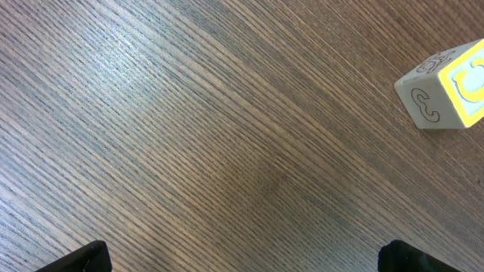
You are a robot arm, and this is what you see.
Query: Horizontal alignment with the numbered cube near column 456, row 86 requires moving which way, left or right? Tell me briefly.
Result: Right, judging by the image.
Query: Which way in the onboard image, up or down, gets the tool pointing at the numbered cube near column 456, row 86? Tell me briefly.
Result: Up from the camera's view.
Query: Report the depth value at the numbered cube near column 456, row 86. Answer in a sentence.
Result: It's 13 centimetres away.
